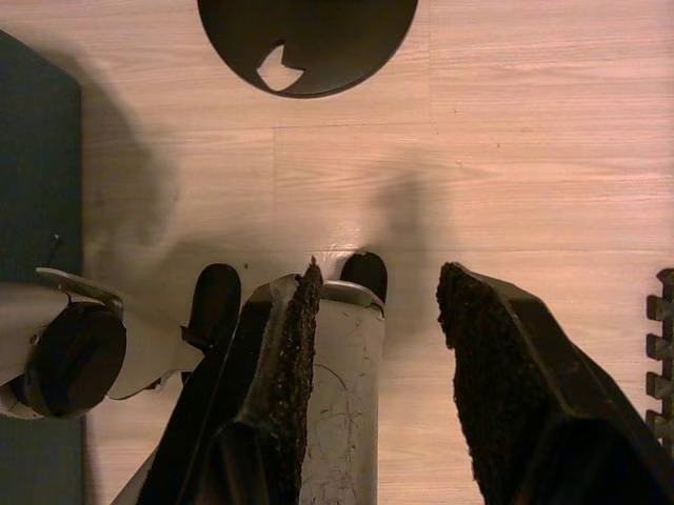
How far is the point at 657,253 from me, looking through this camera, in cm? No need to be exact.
62
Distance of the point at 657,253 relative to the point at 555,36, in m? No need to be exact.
0.35
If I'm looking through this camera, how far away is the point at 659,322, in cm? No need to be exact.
62
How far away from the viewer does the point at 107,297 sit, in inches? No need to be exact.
15
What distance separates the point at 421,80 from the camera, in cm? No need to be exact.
65
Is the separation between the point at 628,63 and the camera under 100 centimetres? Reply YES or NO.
YES
